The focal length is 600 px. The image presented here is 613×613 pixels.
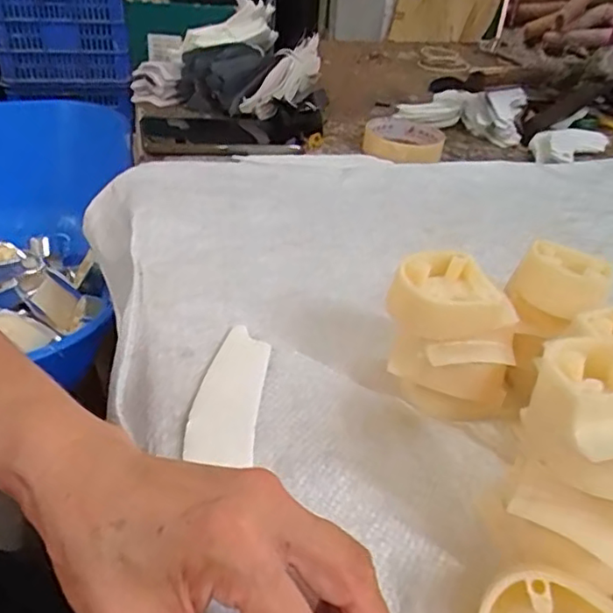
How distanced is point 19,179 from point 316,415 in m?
0.75

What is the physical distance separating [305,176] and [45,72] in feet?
5.31

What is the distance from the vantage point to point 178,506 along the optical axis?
0.19 metres

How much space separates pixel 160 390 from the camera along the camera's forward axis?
1.072ft

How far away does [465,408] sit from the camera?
324mm

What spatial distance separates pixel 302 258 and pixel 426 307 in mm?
181

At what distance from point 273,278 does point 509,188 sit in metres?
0.30

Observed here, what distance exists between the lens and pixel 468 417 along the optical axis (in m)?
0.33

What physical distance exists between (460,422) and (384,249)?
178 millimetres

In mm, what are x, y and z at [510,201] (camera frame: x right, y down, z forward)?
(198, -102, 579)

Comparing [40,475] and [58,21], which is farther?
[58,21]

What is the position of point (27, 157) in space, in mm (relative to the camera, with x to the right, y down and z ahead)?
(-409, -219, 872)

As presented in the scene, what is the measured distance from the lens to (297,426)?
0.32 meters

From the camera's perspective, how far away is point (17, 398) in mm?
232

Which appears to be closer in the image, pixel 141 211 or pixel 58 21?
pixel 141 211

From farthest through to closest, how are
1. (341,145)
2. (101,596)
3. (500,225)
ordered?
1. (341,145)
2. (500,225)
3. (101,596)

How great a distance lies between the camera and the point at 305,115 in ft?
2.10

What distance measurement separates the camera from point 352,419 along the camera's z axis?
322 mm

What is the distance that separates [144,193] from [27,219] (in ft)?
1.66

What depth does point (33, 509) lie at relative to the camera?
0.687 ft

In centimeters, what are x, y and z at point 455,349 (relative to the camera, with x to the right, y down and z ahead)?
(7.8, 2.3, 31.0)

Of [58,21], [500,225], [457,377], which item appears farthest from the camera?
[58,21]

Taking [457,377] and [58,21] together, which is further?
[58,21]
